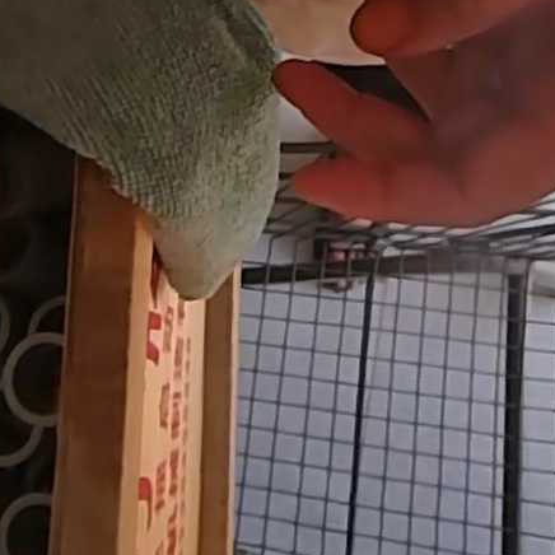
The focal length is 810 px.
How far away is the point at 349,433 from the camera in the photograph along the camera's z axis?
0.807 m

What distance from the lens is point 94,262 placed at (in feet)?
0.687

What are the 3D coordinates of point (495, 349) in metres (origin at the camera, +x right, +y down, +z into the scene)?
(0.205, 0.063, 0.846)

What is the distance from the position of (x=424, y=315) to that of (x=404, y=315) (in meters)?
0.020

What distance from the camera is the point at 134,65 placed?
0.669 ft

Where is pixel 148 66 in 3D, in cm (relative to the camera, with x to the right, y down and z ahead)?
(-3.3, -5.5, 20.5)

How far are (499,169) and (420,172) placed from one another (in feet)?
0.062

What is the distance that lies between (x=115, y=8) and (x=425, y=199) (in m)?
0.095

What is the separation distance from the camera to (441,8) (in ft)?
0.611

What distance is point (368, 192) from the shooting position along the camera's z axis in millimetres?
216

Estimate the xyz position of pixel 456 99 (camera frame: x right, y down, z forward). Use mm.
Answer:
(50, -51, 236)

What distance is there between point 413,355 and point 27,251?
1.818ft

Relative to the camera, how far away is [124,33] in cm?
20.4

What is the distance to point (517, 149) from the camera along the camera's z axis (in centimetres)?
20.1

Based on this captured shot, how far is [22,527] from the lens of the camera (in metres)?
0.317

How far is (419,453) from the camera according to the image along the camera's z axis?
2.696ft
